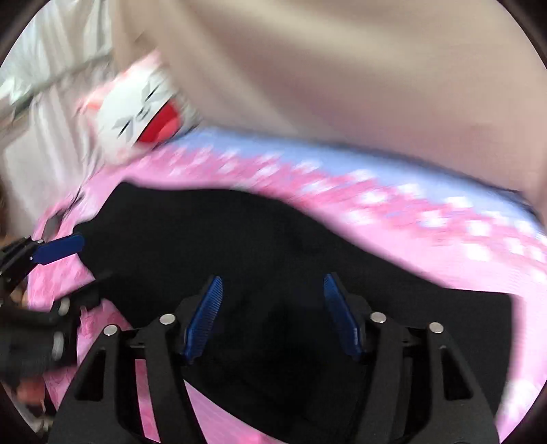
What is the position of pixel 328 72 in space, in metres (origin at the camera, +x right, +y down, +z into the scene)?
(0.085, -0.237, 0.256)

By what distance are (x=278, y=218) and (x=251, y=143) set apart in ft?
0.832

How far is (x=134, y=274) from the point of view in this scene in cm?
22.2

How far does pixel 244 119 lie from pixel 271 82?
120 millimetres

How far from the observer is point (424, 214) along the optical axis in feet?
0.786

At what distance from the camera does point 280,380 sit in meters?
0.135

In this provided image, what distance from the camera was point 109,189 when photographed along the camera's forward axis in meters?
0.409

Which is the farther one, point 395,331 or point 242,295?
point 242,295

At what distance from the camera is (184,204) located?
30.6cm

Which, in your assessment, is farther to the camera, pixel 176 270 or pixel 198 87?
pixel 198 87

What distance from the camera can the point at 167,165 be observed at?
42.7 centimetres

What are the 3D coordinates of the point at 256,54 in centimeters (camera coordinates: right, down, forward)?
(-2.8, -30.0, 27.7)

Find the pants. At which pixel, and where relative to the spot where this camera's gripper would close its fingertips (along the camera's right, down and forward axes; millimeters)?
(239, 246), offset (-38, -15, 101)

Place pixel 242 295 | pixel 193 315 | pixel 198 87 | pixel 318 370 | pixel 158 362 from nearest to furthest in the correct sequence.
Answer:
pixel 158 362, pixel 193 315, pixel 318 370, pixel 242 295, pixel 198 87

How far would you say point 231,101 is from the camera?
1.256ft

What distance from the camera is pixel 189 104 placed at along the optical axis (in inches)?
16.80

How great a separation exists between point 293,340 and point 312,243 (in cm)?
10.2

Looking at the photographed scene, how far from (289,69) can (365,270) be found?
323 mm
